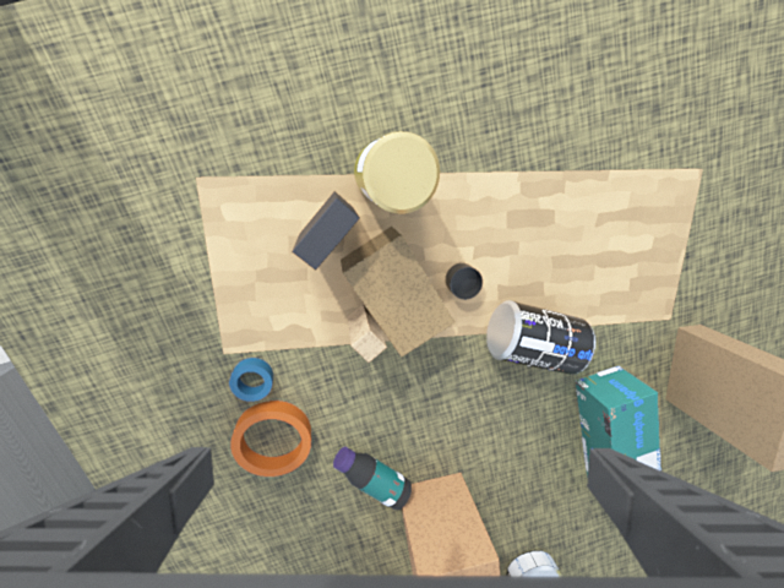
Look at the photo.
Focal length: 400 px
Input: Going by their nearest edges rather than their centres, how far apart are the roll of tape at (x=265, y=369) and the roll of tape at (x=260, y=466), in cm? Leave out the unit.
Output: 1.5
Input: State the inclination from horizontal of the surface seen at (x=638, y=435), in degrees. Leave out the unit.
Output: 0
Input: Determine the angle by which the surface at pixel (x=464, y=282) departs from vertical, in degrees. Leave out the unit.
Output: 90
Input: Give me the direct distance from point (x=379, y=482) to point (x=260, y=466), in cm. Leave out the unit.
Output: 15.5
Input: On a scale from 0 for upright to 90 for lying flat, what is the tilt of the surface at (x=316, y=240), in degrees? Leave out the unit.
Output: 90
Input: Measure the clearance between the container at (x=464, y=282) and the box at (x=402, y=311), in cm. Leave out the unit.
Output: 1.8
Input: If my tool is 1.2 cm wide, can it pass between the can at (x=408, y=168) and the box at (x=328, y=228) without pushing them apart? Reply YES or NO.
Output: YES
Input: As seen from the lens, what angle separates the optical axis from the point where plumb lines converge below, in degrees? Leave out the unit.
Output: 20
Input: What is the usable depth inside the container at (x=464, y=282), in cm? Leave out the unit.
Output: 1.9
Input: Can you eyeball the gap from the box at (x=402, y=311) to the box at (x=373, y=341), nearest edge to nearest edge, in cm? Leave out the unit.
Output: 0.5
